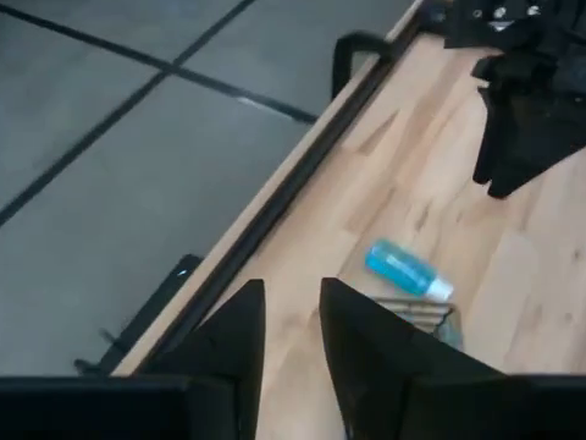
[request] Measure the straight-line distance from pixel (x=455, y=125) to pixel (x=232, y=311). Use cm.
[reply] 55.9 cm
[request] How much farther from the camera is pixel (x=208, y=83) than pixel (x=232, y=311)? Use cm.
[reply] 200.5 cm
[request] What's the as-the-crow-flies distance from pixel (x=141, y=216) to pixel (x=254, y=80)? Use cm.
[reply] 96.7 cm
